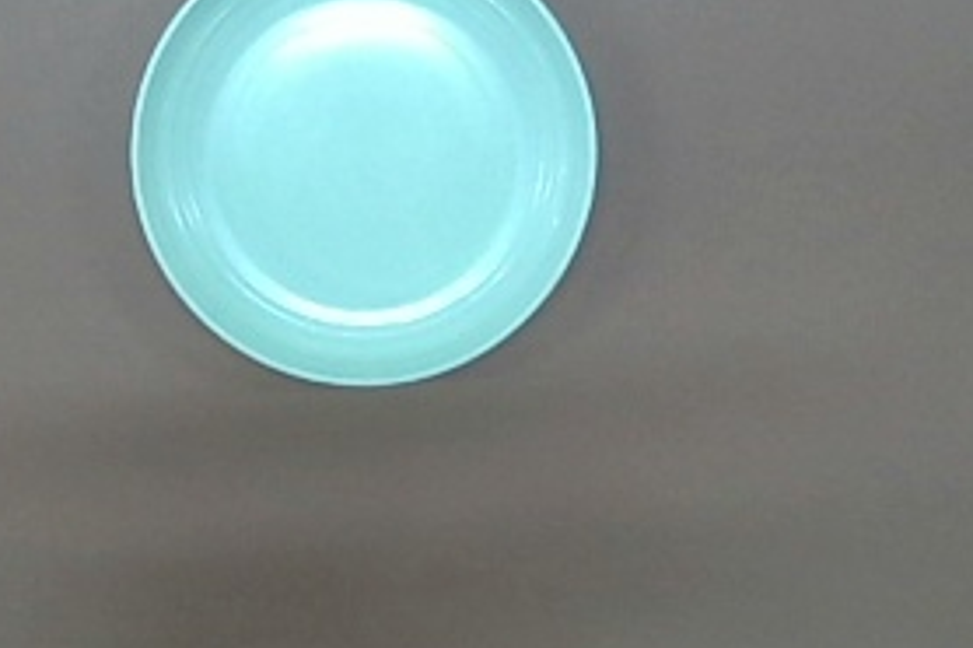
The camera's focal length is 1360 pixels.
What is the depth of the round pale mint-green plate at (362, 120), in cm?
57.7
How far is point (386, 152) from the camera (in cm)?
59.7
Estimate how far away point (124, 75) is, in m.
0.597
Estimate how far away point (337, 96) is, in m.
0.593
